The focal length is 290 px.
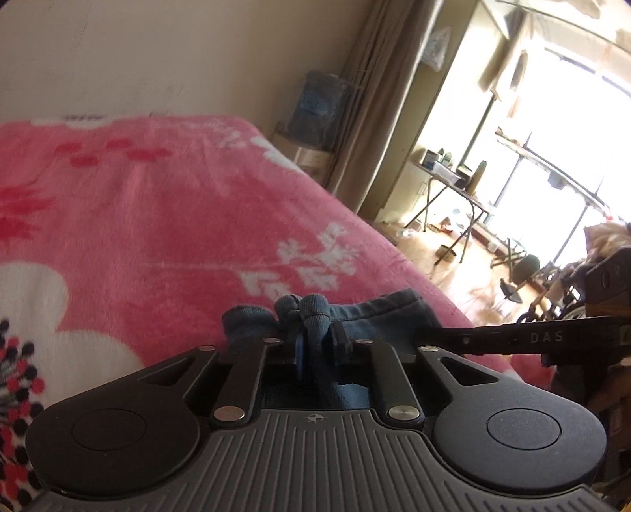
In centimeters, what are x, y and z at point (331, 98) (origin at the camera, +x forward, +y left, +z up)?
(126.2, -7.6, 75.6)

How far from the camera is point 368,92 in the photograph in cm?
122.8

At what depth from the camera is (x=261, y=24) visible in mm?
1036

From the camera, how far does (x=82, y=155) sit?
1.006ft

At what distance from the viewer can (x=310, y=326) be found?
0.138 metres

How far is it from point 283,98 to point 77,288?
4.854 ft

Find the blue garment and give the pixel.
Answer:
(379, 315)

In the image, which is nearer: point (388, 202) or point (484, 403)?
point (484, 403)

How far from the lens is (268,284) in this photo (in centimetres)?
24.6

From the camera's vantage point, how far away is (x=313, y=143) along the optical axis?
138.9 cm

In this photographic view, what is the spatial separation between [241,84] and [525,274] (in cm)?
183.4

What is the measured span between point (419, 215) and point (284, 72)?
117.1 cm

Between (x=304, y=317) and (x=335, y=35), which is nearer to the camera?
(x=304, y=317)

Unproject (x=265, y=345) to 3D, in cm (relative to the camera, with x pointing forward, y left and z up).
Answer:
(9.8, 1.8, -3.1)

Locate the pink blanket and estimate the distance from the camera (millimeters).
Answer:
(166, 221), 265 millimeters

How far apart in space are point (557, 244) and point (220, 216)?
2.773 meters

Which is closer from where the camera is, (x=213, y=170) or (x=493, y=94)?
(x=213, y=170)

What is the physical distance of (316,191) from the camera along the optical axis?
45.4 centimetres

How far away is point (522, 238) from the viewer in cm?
218.3
